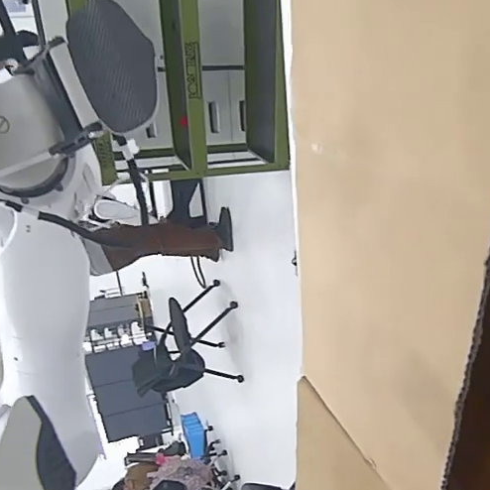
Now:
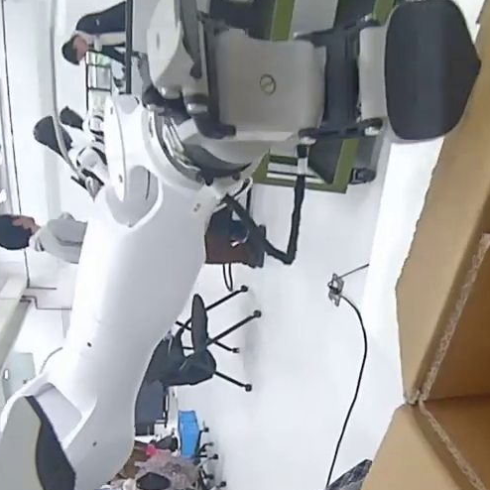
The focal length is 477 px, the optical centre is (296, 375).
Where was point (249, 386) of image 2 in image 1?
[241, 377]
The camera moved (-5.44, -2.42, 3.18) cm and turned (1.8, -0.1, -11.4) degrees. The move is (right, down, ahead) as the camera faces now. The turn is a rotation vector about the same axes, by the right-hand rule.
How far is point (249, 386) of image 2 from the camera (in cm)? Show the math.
In image 1: (241, 377)
Lens distortion: small
With the camera's turn undone = (241, 377) rotated by (-1.8, 0.1, 11.4) degrees = (241, 381)
Disparity in x = 241 − 249 = -8 px, too small to triangulate
Depth ≈ 328.8 cm
